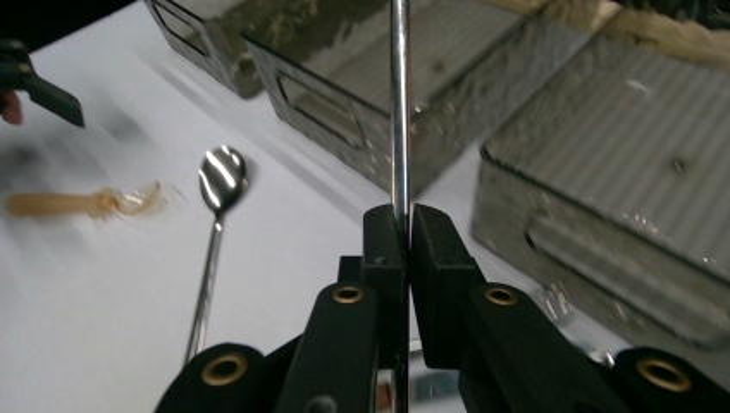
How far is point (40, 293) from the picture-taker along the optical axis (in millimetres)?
250

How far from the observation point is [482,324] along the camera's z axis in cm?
6.3

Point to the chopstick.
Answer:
[398, 104]

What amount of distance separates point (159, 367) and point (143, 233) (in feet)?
0.331

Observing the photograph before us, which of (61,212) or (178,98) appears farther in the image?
(178,98)

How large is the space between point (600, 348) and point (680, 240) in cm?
8.6

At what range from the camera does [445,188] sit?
0.834 feet

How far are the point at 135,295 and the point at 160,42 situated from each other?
1.010ft

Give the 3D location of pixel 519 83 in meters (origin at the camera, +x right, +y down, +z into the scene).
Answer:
(0.114, -0.091, 0.274)

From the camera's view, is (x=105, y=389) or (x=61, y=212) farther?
(x=61, y=212)

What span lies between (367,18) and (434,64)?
7.6 cm

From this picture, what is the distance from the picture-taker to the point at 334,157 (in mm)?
283

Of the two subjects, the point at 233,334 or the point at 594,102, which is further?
the point at 594,102

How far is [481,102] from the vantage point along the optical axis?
244 millimetres

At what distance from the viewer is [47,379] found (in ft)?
0.709

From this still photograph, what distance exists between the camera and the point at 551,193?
0.510ft

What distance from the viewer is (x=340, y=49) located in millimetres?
334

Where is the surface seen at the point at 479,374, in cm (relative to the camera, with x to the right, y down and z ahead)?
(2.0, 3.0, 6.6)
